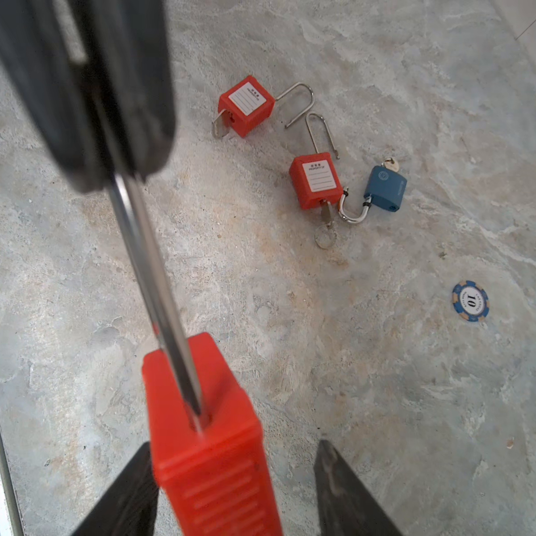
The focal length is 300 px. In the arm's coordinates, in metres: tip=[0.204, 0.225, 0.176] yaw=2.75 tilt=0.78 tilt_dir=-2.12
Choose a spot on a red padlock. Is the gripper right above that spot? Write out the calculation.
Red padlock: at (246, 105)
Going straight down, the gripper lands at: (225, 461)
Gap right in the picture ≈ 0.041 m
Gap up in the picture ≈ 0.273 m
Picture right, in the arm's axes = (cos(yaw), sin(yaw)) = (cos(2.75), sin(2.75)) = (-0.924, 0.382)
Picture up, in the arm's axes = (-sin(yaw), cos(yaw)) = (-0.382, -0.924)
Move = gap right × picture right + gap up × picture up = 0.041 × (-0.924, 0.382) + 0.273 × (-0.382, -0.924) = (-0.142, -0.237) m
Target = tip + move = (0.204, 0.225) + (-0.142, -0.237) = (0.062, -0.012) m
Distance to move = √((-0.142)² + (-0.237)²) = 0.276 m
Lined up (within 0.02 m)? 0.276 ≥ 0.02, so no
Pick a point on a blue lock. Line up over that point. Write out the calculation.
Blue lock: at (386, 185)
Going straight down, the gripper lands at: (225, 461)
Gap right in the picture ≈ 0.189 m
Gap up in the picture ≈ 0.206 m
Picture right, in the arm's axes = (cos(yaw), sin(yaw)) = (cos(2.75), sin(2.75)) = (-0.924, 0.382)
Picture up, in the arm's axes = (-sin(yaw), cos(yaw)) = (-0.382, -0.924)
Move = gap right × picture right + gap up × picture up = 0.189 × (-0.924, 0.382) + 0.206 × (-0.382, -0.924) = (-0.253, -0.118) m
Target = tip + move = (0.204, 0.225) + (-0.253, -0.118) = (-0.049, 0.107) m
Distance to move = √((-0.253)² + (-0.118)²) = 0.279 m
Lined up to begin with (within 0.02 m)? 0.279 ≥ 0.02, so no
